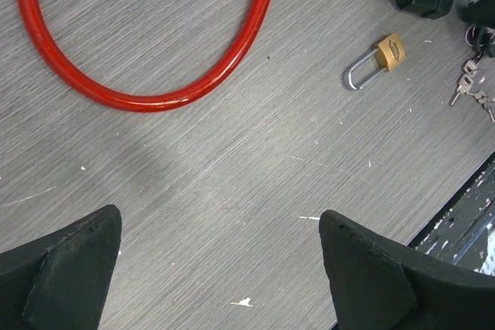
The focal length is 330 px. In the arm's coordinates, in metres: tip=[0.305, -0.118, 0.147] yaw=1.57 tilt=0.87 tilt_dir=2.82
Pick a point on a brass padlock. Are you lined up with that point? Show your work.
Brass padlock: pixel (387, 53)
Where the gripper would land, going straight down: (165, 187)
Offset right in the picture ≈ 0.217 m
Offset up in the picture ≈ 0.125 m
Picture right, in the arm's axes = (cos(yaw), sin(yaw)) = (cos(1.57), sin(1.57)) = (0.001, 1.000)
Picture up, in the arm's axes = (-sin(yaw), cos(yaw)) = (-1.000, 0.001)
Move = offset right × picture right + offset up × picture up = 0.217 × (0.001, 1.000) + 0.125 × (-1.000, 0.001) = (-0.125, 0.217) m
Goal = tip + move = (0.305, -0.118) + (-0.125, 0.217) = (0.180, 0.099) m
Distance to move = √((-0.125)² + 0.217²) = 0.250 m
Lined up (within 0.02 m)? 0.250 ≥ 0.02, so no
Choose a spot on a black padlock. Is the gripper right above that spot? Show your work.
Black padlock: pixel (430, 7)
Where the gripper would land, going straight down: (165, 187)
Offset right in the picture ≈ 0.258 m
Offset up in the picture ≈ 0.170 m
Picture right, in the arm's axes = (cos(yaw), sin(yaw)) = (cos(1.57), sin(1.57)) = (0.001, 1.000)
Picture up, in the arm's axes = (-sin(yaw), cos(yaw)) = (-1.000, 0.001)
Move = offset right × picture right + offset up × picture up = 0.258 × (0.001, 1.000) + 0.170 × (-1.000, 0.001) = (-0.170, 0.258) m
Goal = tip + move = (0.305, -0.118) + (-0.170, 0.258) = (0.135, 0.140) m
Distance to move = √((-0.170)² + 0.258²) = 0.309 m
Lined up (within 0.02 m)? 0.309 ≥ 0.02, so no
